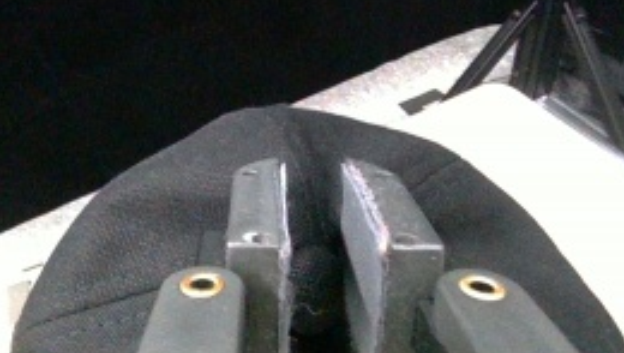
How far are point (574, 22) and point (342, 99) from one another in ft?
1.887

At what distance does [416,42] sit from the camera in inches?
53.56

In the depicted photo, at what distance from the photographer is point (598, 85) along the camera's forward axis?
1338mm

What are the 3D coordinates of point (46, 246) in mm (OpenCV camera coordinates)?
(-608, 160, 1143)

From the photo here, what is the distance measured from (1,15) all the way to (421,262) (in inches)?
39.14

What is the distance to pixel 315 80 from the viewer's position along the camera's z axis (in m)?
1.287

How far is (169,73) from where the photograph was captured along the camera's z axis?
3.546 ft

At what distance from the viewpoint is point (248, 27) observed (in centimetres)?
110.0

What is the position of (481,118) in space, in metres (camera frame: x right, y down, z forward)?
(0.164, -0.057, 0.529)

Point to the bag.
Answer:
[147,224]

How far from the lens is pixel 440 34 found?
1.382 meters

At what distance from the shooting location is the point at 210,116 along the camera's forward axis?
120.7 cm

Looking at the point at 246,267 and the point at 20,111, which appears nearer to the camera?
the point at 246,267

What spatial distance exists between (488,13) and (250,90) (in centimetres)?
67.3

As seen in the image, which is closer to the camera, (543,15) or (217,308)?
(217,308)

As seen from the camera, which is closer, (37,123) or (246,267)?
(246,267)

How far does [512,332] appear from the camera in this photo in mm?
63

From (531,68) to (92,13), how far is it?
1089 millimetres
